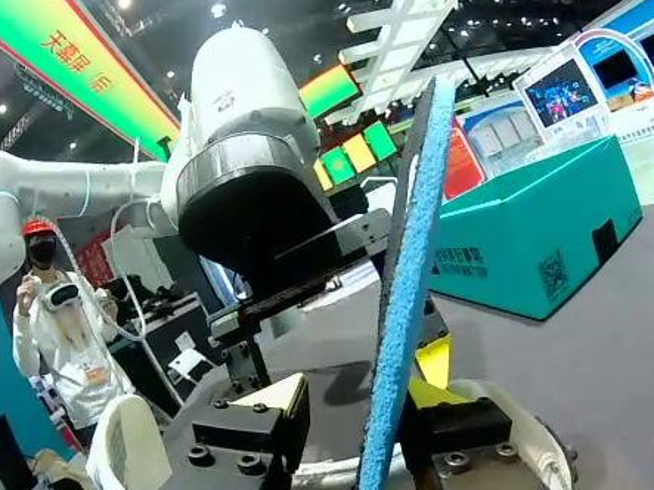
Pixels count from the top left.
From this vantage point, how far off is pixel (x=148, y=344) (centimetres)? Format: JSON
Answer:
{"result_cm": 170}
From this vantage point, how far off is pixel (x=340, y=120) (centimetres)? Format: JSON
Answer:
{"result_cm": 774}
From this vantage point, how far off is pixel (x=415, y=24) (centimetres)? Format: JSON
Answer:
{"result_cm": 584}
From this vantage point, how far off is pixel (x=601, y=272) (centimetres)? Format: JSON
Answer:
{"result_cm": 27}
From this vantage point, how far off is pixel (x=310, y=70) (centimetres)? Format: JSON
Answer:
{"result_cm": 674}
